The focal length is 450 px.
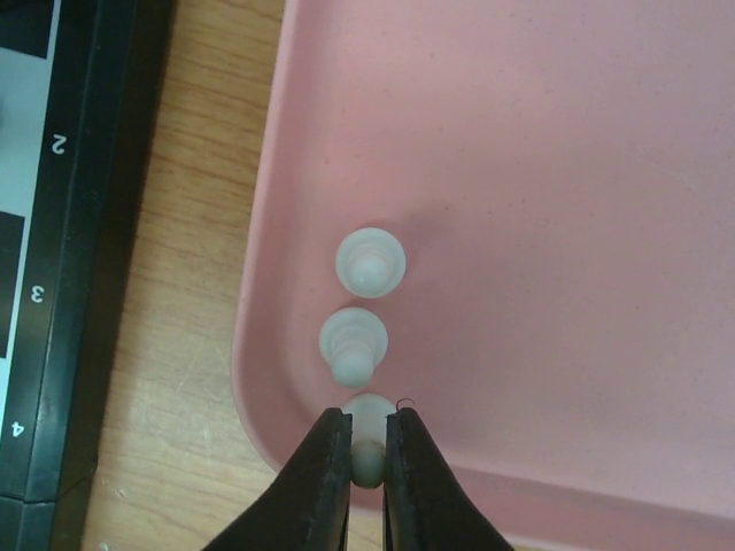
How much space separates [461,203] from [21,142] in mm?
93

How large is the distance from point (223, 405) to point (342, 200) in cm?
6.0

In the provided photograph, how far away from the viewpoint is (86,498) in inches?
4.59

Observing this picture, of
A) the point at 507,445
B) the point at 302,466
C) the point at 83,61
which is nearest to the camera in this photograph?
the point at 302,466

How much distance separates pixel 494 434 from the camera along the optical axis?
111mm

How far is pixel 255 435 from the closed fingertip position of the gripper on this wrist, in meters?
0.027

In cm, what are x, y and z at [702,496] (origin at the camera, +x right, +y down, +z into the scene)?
(8.4, 5.6, 11.2)

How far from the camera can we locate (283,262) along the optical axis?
0.102 meters

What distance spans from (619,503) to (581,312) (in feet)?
0.168

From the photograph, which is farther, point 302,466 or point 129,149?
point 129,149

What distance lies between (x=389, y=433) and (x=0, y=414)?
0.088 metres

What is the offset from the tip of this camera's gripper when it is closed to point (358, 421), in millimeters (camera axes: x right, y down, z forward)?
(-3, -1, 6)

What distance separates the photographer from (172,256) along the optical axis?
0.109 m

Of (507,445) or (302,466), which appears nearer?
(302,466)

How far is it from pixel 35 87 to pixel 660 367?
5.92 inches

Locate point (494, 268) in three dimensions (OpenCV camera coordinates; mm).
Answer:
(29, -2, 105)

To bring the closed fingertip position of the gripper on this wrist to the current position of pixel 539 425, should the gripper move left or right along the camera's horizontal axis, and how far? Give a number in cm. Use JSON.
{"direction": "right", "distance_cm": 4.1}

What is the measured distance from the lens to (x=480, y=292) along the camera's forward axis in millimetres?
106

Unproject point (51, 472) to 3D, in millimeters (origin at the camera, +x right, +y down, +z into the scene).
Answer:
(-73, 45, 102)

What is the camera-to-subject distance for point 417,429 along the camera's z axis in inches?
3.01

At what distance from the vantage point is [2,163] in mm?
91

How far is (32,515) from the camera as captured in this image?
0.103 m

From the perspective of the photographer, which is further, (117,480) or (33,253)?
(117,480)

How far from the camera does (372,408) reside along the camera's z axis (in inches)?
4.13

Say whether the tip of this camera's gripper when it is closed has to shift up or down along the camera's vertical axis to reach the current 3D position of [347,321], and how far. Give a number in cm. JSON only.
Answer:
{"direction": "up", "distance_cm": 2.3}

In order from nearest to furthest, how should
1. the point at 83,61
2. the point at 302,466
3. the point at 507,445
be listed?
the point at 302,466 < the point at 83,61 < the point at 507,445
